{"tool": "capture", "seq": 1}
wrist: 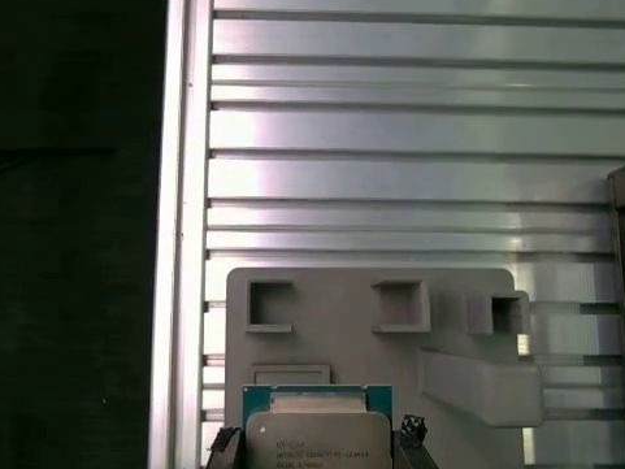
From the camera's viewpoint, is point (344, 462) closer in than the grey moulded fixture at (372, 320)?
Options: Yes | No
Yes
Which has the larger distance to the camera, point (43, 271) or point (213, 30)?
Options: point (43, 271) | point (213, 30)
point (43, 271)
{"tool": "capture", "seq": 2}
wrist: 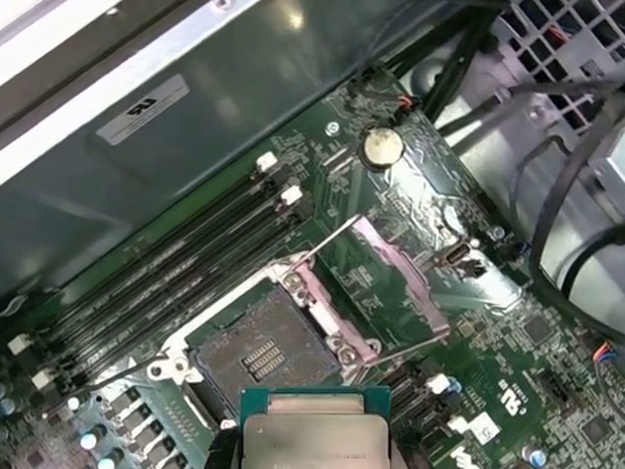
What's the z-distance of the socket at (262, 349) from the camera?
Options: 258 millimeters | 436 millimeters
258 millimeters
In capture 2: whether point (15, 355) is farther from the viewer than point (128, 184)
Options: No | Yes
Yes
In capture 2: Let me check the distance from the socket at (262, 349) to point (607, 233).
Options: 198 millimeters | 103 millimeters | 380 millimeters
198 millimeters
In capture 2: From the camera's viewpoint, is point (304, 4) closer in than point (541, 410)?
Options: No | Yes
Yes
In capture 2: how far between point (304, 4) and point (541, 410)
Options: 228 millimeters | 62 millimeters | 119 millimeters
228 millimeters
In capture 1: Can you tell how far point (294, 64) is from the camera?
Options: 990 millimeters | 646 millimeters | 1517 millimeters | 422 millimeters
422 millimeters
